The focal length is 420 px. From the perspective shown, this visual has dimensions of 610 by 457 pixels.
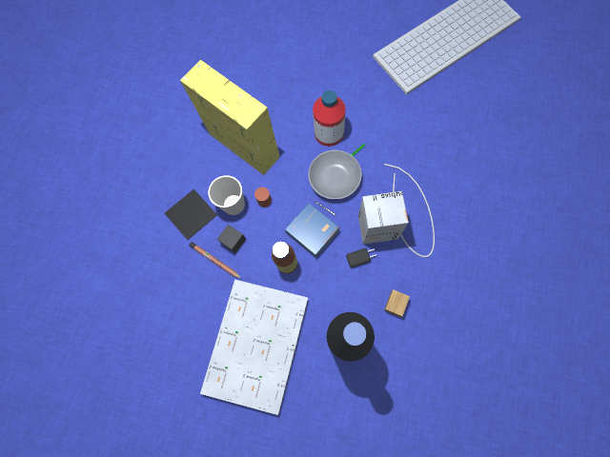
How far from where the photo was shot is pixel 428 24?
1.023 metres

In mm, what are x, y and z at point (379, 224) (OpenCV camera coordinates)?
(139, -8, 779)

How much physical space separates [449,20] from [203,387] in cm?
100.3

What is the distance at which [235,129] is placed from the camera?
805 millimetres

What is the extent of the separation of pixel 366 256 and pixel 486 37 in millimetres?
622

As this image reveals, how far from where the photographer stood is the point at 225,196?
0.930 meters

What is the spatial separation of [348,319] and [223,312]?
1.079 feet

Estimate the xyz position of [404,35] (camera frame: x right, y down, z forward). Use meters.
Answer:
(0.242, -0.469, 1.021)

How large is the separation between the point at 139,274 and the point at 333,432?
507 mm

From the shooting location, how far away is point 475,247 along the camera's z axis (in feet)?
2.897

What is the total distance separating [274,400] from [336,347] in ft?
0.795

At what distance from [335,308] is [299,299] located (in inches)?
3.05

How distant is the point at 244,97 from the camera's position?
2.532ft

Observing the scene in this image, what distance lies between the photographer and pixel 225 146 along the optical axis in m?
0.975

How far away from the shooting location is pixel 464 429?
788mm

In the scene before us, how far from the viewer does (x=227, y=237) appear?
0.877m

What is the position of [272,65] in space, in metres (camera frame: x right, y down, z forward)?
(-0.080, -0.397, 1.032)

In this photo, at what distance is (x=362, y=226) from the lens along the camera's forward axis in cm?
85.9
